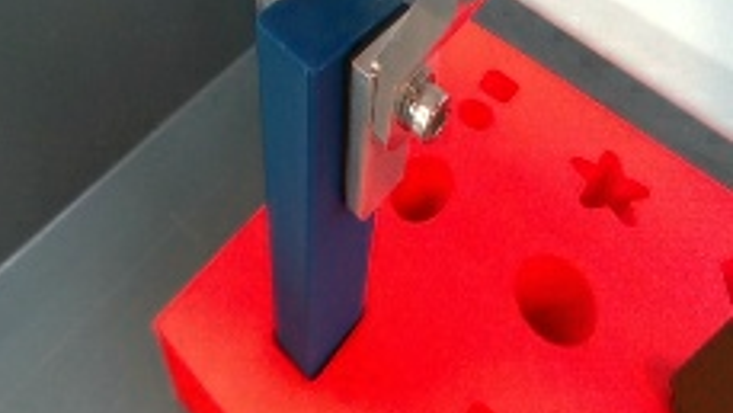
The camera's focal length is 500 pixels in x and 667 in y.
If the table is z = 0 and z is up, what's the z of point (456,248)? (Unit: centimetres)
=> 5.0cm.
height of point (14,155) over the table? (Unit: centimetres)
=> 3.5cm.
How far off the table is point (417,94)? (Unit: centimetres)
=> 15.3cm.
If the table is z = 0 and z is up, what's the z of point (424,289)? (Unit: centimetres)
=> 5.0cm.
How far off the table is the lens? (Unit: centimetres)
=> 22.6cm.
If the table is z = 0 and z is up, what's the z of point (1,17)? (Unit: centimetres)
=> 8.0cm.
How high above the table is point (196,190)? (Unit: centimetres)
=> 0.0cm.
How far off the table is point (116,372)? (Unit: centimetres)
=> 0.0cm.
